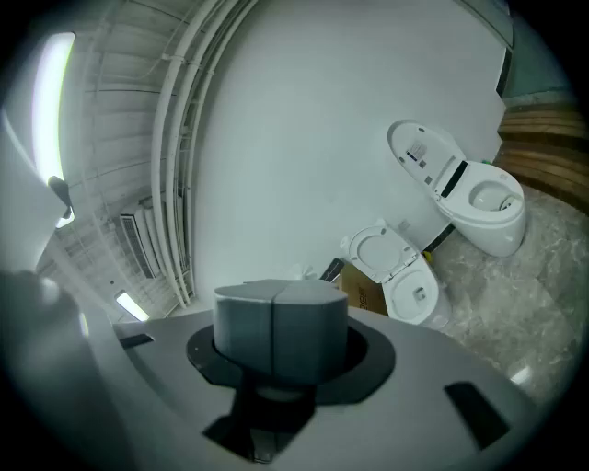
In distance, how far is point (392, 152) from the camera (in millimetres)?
763

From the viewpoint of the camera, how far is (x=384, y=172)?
2.792ft

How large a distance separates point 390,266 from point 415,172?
0.70 m

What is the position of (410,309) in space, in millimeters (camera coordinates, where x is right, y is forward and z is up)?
(709, 637, -463)

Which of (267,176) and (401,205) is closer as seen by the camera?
(401,205)

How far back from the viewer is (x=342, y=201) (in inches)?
41.49

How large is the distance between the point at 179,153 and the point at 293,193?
1.39 meters

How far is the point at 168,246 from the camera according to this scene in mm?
1978

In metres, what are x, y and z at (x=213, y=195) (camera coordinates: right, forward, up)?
(-0.939, 1.460, 0.446)

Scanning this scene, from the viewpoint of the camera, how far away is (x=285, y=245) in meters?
1.45

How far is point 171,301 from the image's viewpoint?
2.85m

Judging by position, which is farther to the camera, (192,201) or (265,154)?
(192,201)

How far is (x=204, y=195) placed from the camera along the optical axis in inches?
59.46

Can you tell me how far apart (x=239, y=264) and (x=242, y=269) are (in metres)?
0.08

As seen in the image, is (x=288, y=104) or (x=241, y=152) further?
(x=241, y=152)

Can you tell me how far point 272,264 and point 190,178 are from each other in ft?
4.91

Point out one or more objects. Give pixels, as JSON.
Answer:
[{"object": "open-lidded toilet", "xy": [479, 199]}]

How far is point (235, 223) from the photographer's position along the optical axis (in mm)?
1549
